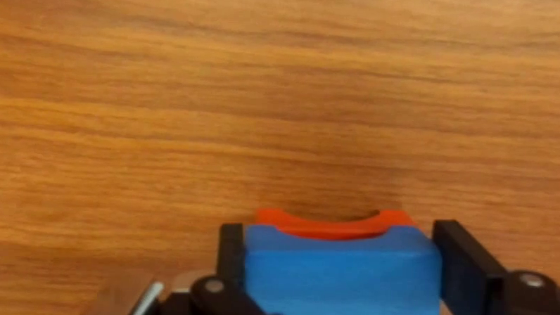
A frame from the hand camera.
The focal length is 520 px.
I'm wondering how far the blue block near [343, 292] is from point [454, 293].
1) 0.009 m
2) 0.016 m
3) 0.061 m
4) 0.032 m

4) 0.032 m

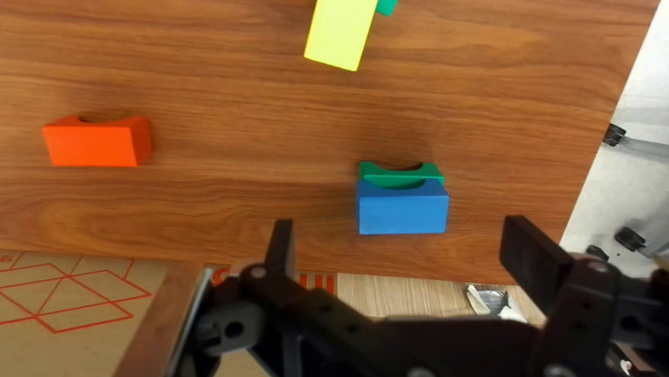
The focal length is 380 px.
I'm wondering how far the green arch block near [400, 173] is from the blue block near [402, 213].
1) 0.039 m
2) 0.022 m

1) 0.039 m

